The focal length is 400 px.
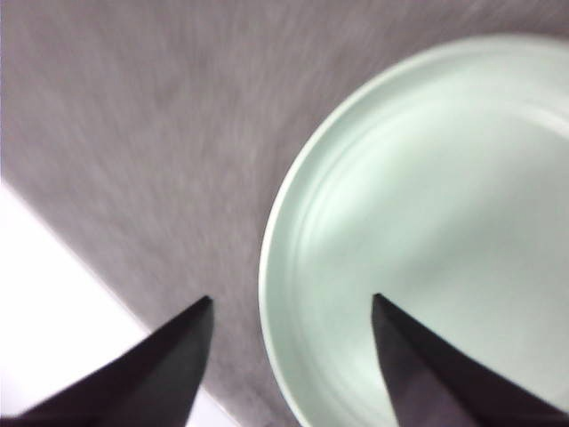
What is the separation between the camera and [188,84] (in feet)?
0.614

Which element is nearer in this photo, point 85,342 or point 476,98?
point 476,98

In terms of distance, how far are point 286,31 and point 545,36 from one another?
118 mm

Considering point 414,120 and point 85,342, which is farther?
point 85,342

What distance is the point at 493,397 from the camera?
2.80 inches

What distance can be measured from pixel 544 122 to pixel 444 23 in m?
0.062

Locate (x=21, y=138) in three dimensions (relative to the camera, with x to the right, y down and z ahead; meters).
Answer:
(-0.127, -0.035, 0.190)

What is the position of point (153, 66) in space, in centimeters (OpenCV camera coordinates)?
(-6.4, -6.8, 18.7)

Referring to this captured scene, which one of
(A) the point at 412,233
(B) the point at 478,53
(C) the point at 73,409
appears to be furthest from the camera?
(A) the point at 412,233

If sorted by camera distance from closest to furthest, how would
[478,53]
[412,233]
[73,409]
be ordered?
1. [73,409]
2. [478,53]
3. [412,233]

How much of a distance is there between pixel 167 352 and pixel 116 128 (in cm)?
13.5

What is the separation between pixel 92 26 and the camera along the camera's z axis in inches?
7.30

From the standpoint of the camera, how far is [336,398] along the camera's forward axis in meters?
0.190

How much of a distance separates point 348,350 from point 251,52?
0.146 metres

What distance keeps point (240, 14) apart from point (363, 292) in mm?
139

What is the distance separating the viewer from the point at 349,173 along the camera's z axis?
17.7 centimetres

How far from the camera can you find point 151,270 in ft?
0.634

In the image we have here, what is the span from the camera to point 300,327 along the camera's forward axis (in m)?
0.186

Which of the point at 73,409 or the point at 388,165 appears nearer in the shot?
the point at 73,409

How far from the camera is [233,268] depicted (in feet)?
0.629

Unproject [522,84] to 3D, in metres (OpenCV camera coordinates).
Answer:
(0.097, -0.054, 0.171)

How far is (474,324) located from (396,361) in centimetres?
11.0

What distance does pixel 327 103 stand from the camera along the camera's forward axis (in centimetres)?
18.6
